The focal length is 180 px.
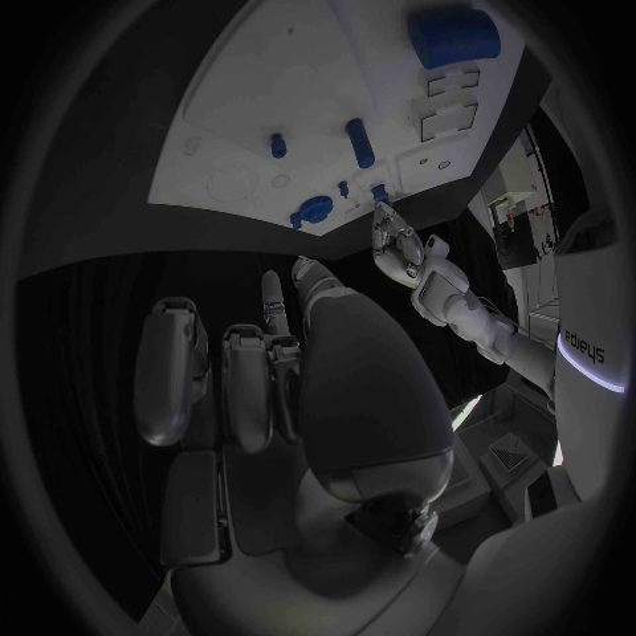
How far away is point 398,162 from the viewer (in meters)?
0.202

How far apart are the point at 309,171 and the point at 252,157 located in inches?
2.69

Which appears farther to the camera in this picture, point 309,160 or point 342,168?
point 342,168

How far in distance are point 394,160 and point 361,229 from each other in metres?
0.295

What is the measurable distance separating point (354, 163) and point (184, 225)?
25.8cm

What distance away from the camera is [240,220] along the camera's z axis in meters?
0.267

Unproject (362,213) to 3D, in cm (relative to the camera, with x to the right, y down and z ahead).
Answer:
(11.4, -19.7, 38.4)

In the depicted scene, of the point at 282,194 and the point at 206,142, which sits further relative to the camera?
the point at 282,194

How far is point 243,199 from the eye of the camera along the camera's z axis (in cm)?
21.5

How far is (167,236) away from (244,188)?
148 mm

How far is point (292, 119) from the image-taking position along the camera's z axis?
0.361ft

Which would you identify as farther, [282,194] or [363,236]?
[363,236]

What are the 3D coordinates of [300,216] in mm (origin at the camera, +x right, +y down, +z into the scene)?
(-25, -145, 297)

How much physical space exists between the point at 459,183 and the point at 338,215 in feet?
0.956

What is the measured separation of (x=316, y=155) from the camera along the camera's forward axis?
6.29 inches

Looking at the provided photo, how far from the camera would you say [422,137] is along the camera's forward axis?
13.6 cm

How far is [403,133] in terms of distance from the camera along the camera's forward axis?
0.152 metres

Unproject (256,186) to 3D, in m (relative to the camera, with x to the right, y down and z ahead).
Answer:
(-0.075, -0.137, 0.199)

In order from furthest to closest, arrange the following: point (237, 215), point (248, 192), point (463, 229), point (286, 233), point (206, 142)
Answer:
point (463, 229) > point (286, 233) > point (237, 215) > point (248, 192) > point (206, 142)

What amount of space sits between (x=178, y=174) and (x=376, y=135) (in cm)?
21.9

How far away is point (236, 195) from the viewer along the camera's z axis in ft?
0.659

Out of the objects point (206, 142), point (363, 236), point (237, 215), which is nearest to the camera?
point (206, 142)

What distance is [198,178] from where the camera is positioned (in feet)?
0.471
